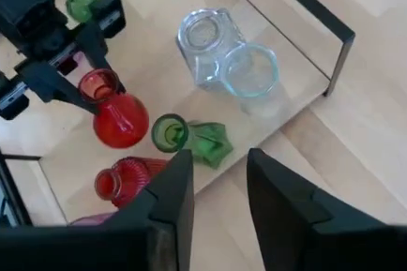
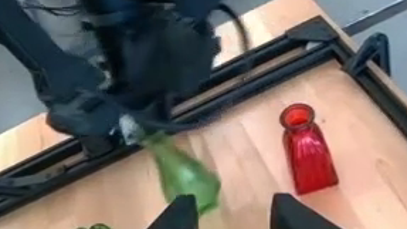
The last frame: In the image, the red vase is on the right.
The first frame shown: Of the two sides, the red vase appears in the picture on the left.
